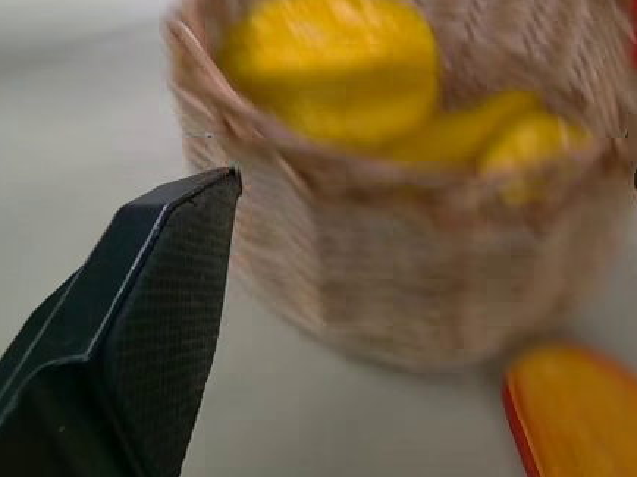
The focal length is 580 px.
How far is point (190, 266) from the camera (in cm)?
7.7
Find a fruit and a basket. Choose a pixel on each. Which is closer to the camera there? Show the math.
Fruit: pixel (336, 57), depth ≈ 22.0 cm
Basket: pixel (411, 270), depth ≈ 16.8 cm
Depths: 16.8 < 22.0
Answer: basket
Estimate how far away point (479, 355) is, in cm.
20.3
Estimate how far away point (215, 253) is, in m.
0.088
